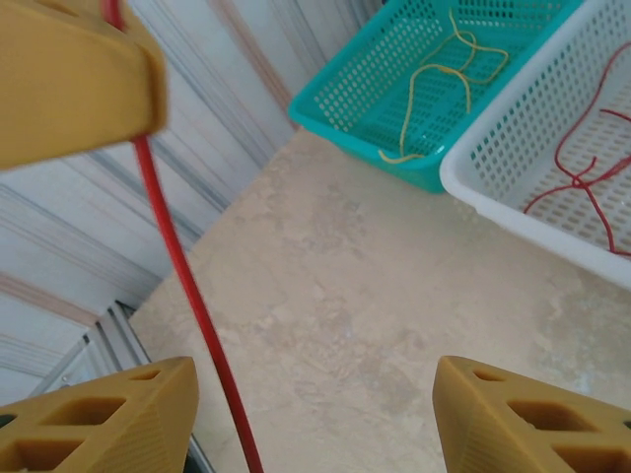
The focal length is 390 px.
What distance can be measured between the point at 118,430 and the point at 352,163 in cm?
55.3

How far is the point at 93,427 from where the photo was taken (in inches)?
2.44

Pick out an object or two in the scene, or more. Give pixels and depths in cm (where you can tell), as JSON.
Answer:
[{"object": "teal basket", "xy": [375, 108], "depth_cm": 61.3}, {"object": "pale yellow cable", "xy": [446, 69]}]

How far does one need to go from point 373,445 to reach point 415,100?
47.4cm

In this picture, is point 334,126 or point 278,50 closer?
point 334,126

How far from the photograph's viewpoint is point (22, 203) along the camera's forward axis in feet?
1.762

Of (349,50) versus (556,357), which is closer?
(556,357)

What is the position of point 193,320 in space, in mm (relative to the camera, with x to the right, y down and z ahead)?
(-176, 127, 570)

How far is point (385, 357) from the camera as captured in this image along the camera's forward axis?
16.23 inches

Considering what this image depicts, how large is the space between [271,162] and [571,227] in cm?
46.2

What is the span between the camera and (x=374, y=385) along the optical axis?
40.2cm

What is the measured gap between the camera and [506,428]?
62mm

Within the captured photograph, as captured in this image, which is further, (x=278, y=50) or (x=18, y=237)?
(x=278, y=50)

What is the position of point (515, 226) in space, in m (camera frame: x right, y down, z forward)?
(0.163, -0.007, 0.312)

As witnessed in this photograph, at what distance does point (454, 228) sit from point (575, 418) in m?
0.408

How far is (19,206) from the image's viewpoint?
0.536 metres

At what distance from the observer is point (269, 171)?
67.2 cm

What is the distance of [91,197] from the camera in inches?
23.24
